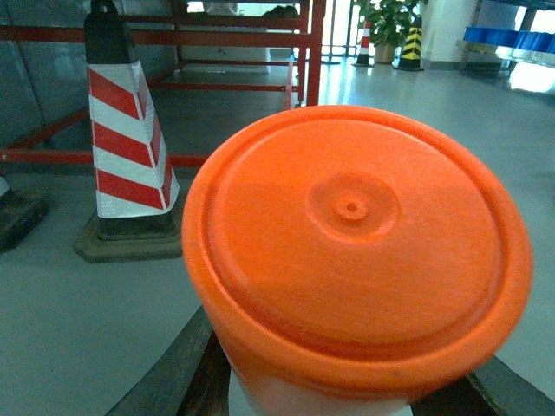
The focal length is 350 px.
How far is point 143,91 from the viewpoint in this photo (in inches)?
37.45

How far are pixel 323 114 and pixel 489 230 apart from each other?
0.04m

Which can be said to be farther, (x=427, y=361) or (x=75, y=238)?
(x=75, y=238)

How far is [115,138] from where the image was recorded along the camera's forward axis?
0.93 m

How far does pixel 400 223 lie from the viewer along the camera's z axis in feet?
0.20

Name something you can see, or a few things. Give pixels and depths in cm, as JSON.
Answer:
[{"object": "capacitor", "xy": [355, 235], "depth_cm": 6.3}]

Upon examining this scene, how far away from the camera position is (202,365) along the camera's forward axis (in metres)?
0.07

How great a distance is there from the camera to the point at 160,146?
1.04m

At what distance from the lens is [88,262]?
0.99m

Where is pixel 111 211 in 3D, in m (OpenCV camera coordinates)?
(-0.494, -0.012, 0.999)

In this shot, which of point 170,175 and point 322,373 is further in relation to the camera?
point 170,175

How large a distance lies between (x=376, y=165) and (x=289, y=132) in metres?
0.02

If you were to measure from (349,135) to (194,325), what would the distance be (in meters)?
0.05

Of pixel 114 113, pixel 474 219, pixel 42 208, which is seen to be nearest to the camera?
pixel 474 219

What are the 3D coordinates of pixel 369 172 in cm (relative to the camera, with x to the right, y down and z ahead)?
(1.5, -0.7, 6.2)

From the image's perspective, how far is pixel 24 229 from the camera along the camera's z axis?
1.08 metres

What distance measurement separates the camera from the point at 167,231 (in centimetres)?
105.4

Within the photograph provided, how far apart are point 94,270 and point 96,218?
0.800 feet
